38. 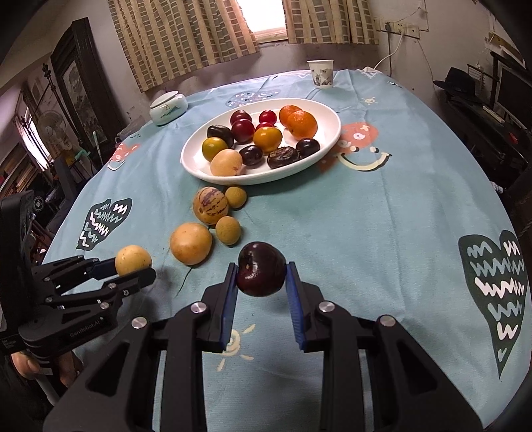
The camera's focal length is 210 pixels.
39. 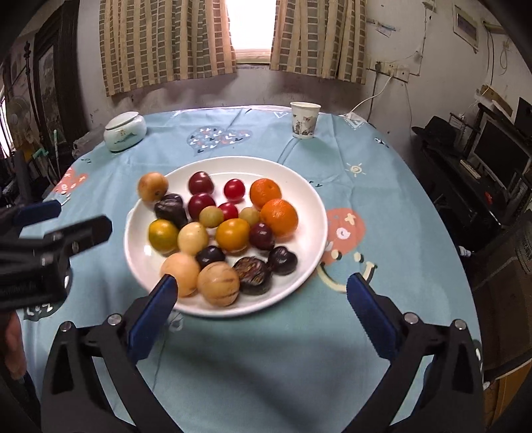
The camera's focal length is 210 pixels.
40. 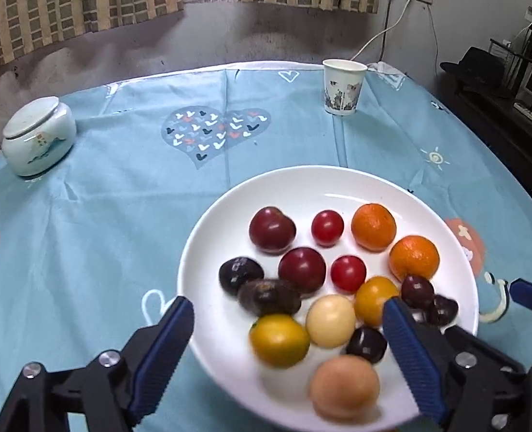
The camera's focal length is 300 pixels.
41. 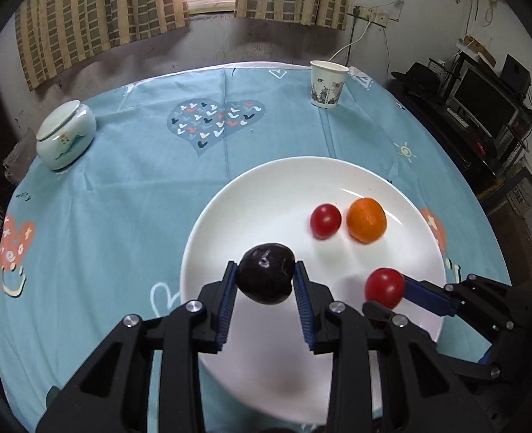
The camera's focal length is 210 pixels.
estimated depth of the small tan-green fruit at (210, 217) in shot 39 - 22.6 centimetres
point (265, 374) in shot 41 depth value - 13.4 centimetres
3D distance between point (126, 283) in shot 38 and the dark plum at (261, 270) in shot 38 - 11.7 centimetres
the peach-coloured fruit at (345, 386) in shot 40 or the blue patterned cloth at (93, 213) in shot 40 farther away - The blue patterned cloth
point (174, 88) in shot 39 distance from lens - 95.0 centimetres
